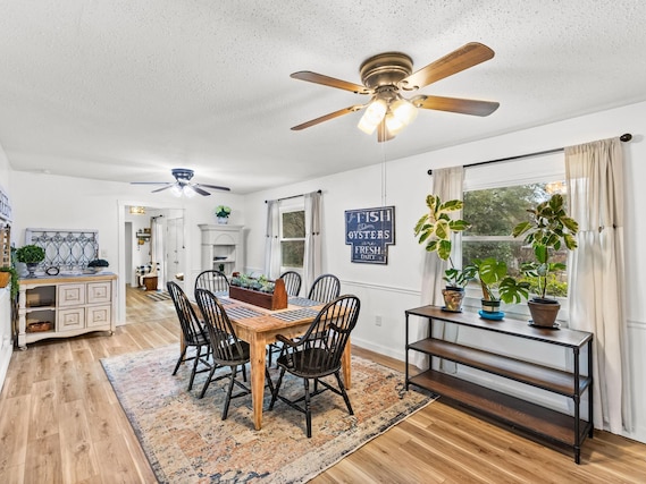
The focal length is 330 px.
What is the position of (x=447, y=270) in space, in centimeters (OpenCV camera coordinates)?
(120, 27, 327)

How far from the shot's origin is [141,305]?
681cm

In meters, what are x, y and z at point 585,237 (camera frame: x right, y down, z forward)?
(2.01, -0.03, 2.65)

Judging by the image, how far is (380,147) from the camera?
354 cm

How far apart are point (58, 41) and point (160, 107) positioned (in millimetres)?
811

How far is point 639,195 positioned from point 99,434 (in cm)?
426

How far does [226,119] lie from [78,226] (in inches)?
146

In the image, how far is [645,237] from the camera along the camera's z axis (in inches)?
97.0

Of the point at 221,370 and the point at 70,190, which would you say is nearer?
the point at 221,370

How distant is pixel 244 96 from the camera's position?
2.25 m

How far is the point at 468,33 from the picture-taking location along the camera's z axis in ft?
5.32

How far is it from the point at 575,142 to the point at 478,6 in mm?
1897

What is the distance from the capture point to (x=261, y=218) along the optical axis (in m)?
6.27

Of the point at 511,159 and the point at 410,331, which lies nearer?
the point at 511,159

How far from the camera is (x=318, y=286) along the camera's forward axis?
4541 millimetres

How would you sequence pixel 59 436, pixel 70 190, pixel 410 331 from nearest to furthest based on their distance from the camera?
pixel 59 436 < pixel 410 331 < pixel 70 190

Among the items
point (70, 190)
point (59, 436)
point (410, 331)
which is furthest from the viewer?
point (70, 190)

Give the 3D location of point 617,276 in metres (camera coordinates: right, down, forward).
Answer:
(2.10, 0.25, 2.49)

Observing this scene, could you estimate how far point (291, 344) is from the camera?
2.42m

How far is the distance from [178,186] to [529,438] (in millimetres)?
4454

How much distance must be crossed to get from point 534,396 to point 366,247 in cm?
225

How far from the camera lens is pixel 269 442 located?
2307mm
